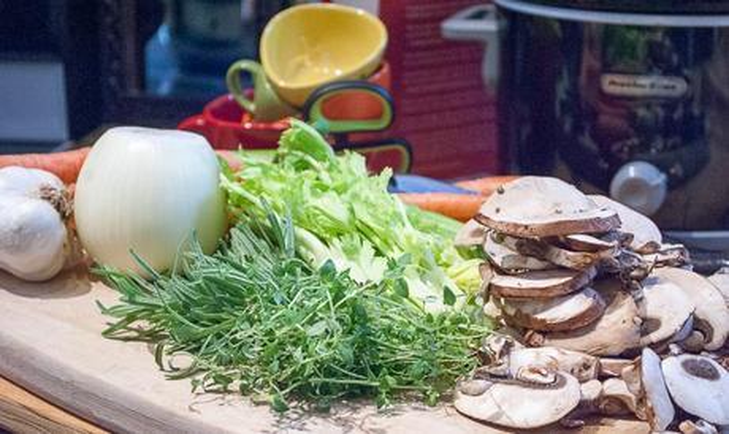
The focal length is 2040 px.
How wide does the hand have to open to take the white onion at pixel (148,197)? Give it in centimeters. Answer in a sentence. The real-world width of the white onion at pixel (148,197) is close to 8.7 cm.
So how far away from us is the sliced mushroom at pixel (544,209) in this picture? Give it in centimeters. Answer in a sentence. Seen from the camera, the sliced mushroom at pixel (544,209) lies at a depth of 103.0 cm.
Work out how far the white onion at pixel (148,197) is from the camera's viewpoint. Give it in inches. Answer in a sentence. The z-distance from the camera to the white onion at pixel (148,197) is 45.2 in.
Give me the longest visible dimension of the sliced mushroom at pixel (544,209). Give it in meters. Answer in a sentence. Based on the photo, the length of the sliced mushroom at pixel (544,209) is estimated at 0.068 m.
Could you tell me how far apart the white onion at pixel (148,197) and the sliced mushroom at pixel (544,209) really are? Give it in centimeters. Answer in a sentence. Taking depth into account, the white onion at pixel (148,197) and the sliced mushroom at pixel (544,209) are 24.3 cm apart.
